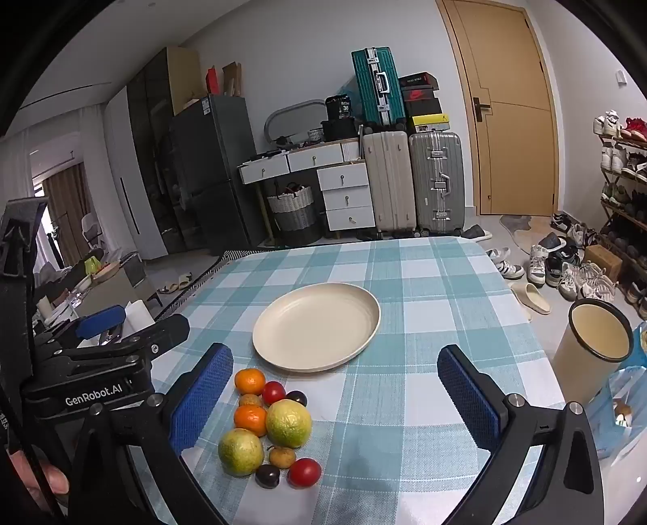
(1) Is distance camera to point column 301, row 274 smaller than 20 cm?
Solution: no
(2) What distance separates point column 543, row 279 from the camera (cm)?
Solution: 85.5 cm
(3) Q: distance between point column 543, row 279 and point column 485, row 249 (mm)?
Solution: 453 mm
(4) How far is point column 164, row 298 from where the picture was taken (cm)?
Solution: 153.2 cm
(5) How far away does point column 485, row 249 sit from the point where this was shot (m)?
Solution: 1.263 m
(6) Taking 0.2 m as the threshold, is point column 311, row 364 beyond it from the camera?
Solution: yes
